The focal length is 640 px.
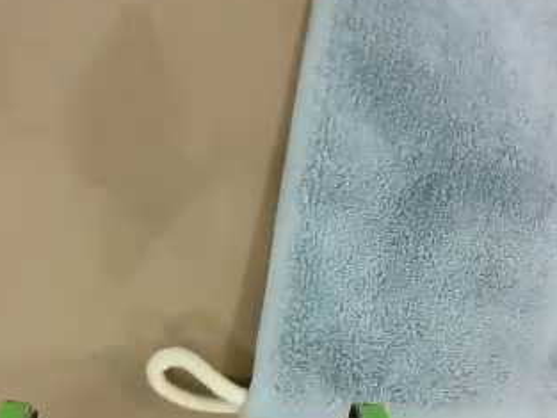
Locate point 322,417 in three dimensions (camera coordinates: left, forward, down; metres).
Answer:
(-0.015, 0.199, 0.066)

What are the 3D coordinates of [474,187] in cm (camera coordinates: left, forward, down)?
(-5.9, 18.8, -0.7)

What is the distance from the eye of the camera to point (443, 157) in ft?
0.606

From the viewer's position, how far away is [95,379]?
184 mm

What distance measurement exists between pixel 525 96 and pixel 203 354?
124 mm

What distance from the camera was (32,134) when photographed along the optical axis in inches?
6.47

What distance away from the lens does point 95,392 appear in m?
0.185

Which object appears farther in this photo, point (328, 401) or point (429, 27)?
point (328, 401)

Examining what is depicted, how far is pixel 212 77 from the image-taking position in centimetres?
16.9

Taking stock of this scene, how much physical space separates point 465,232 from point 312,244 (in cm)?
4.8

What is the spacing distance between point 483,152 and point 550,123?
26 mm

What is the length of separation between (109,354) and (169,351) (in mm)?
19

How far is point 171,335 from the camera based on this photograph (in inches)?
7.28

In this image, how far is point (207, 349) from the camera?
188 mm

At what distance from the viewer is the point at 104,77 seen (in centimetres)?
16.4

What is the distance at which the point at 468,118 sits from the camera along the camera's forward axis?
18.3 cm

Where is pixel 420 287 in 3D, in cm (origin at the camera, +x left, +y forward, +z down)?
(-4.4, 19.4, 2.3)

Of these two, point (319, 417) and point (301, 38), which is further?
point (319, 417)

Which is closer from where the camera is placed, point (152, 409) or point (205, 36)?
point (205, 36)

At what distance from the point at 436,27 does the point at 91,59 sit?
0.096 meters

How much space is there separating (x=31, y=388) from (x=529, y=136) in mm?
171
